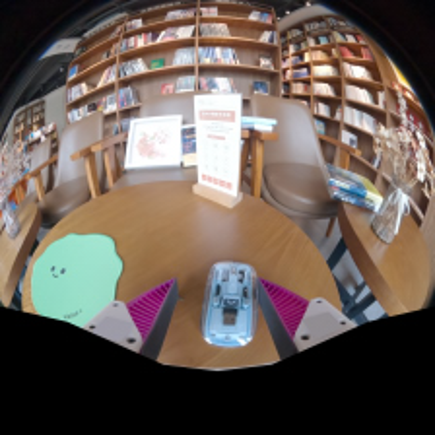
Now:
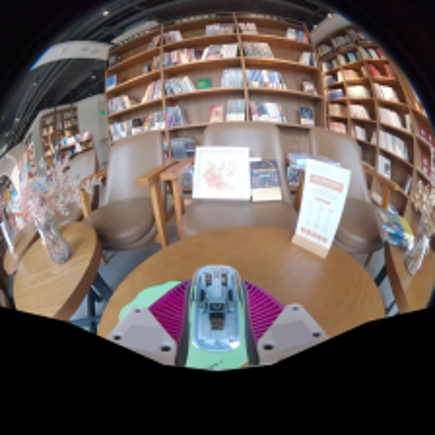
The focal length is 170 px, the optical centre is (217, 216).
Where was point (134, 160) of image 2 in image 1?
[80, 140]
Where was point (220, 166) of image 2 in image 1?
[152, 135]
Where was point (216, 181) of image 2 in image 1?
[148, 150]
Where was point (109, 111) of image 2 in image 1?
[68, 100]
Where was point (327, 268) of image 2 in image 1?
[231, 219]
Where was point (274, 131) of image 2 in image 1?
hidden
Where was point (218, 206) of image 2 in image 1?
[146, 174]
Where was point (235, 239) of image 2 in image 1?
[135, 194]
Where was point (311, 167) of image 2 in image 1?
[199, 103]
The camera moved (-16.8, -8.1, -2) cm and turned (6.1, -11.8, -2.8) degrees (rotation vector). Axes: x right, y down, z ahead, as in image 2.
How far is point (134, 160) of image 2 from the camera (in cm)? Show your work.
Match in image 1: (80, 140)
Lens distortion: too large to triangulate
Depth by eye ≈ 97.4 cm
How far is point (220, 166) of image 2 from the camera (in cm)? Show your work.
Match in image 1: (152, 135)
Lens distortion: too large to triangulate
Depth by eye ≈ 89.2 cm
